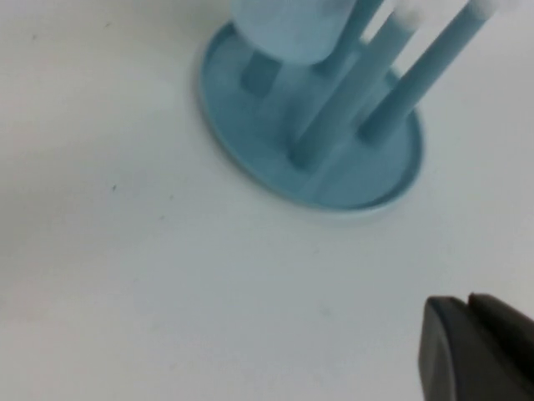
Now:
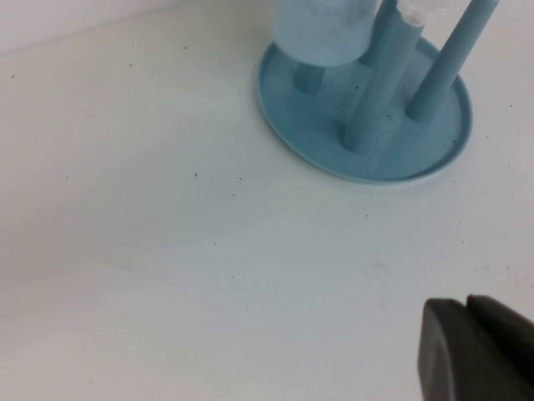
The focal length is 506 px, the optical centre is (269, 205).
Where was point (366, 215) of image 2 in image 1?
[311, 245]
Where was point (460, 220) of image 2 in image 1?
[407, 261]
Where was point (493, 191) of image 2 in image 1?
[439, 232]
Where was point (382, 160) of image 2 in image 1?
[331, 184]
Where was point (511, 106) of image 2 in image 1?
[456, 144]
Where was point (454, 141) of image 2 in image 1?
[403, 173]
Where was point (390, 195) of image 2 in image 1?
[338, 225]
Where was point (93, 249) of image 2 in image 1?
out of view
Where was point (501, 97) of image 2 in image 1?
[448, 133]
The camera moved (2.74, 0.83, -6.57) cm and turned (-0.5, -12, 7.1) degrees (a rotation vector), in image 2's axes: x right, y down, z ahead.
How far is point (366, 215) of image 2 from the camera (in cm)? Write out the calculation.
Same point in image 1: (311, 245)
Lens distortion: small
Without the rotation = (311, 245) rotated by (0.5, 12, -7.1) degrees = (426, 230)
Disparity in x = 426 - 366 = 60 px
Pixels from centre = 426 - 269 = 157 px
Depth = (focal length · move right - pixels from centre · move ahead) / disparity = (506 · 2.74 - 157 · (-6.57)) / 60 = (1386.44 - (-1031.49)) / 60 = 2417.93 / 60 = 40.3 cm
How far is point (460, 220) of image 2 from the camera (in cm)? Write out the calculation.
Same point in image 1: (407, 261)
Lens distortion: small
Without the rotation = (407, 261) rotated by (0.5, 12, -7.1) degrees = (536, 235)
Disparity in x = 536 - 460 = 76 px
Pixels from centre = 536 - 269 = 267 px
Depth = (focal length · move right - pixels from centre · move ahead) / disparity = (506 · 2.74 - 267 · (-6.57)) / 76 = (1386.44 - (-1754.19)) / 76 = 3140.63 / 76 = 41.3 cm
